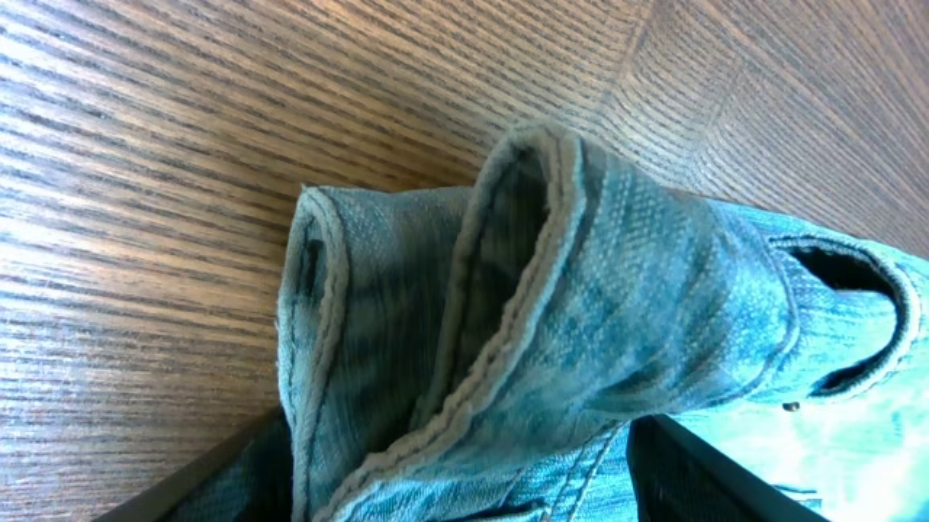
- To point the jaws dead-on at the blue cloth at column 556, row 302, how much should they move horizontally and vertically in the tool frame?
- right 0.013m, up 0.040m
